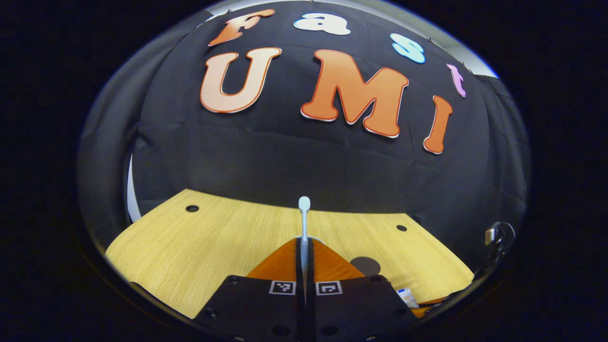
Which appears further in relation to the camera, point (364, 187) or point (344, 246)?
point (364, 187)

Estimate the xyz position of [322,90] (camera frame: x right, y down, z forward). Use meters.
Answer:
(0.062, -0.319, 0.429)

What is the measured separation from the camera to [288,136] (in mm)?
498

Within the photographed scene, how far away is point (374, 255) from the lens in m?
0.375

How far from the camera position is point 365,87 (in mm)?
416

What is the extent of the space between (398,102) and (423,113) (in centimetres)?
14.6

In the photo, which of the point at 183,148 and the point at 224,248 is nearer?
the point at 224,248

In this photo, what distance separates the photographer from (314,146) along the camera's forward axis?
51.5 cm

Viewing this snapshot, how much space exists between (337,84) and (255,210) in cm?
59.9

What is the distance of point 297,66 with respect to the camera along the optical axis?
394mm

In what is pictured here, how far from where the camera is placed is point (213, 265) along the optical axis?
259mm

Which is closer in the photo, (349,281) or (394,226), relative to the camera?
(349,281)

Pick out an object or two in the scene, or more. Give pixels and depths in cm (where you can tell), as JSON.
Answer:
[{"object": "coaster", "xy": [365, 265], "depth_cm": 33.4}, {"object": "white toothbrush", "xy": [304, 218]}]

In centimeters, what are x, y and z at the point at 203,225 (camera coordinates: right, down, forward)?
(-32.7, 18.9, 38.8)

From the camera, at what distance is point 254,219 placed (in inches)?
19.52

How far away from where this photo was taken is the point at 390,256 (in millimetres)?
362

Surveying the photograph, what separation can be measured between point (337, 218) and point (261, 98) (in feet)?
1.928

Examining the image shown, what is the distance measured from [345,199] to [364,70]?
1.920ft
